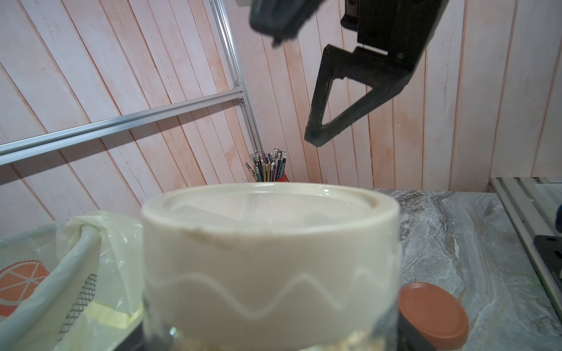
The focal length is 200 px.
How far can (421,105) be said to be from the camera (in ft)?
1.72

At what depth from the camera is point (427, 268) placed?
0.35 meters

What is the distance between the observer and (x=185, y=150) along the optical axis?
611 mm

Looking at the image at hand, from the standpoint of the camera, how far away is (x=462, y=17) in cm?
42.8

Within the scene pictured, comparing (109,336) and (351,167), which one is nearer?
(109,336)

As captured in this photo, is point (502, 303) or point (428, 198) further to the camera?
point (428, 198)

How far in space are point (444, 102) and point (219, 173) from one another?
26.96 inches

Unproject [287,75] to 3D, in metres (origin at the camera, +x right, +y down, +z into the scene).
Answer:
(0.038, -0.333, 0.668)

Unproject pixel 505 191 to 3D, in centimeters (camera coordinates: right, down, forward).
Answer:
(53.2, 2.6, 45.4)

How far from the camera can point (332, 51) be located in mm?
147

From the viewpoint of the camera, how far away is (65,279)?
111 mm

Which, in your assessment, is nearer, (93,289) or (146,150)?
(93,289)

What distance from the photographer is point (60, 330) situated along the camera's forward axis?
0.333 feet

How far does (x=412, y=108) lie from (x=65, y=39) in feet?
2.72

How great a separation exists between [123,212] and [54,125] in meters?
0.21

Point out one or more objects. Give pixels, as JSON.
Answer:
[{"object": "cream lid", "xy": [270, 258]}]

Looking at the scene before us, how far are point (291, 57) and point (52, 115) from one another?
0.61 m

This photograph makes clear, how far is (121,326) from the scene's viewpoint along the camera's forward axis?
4.68 inches
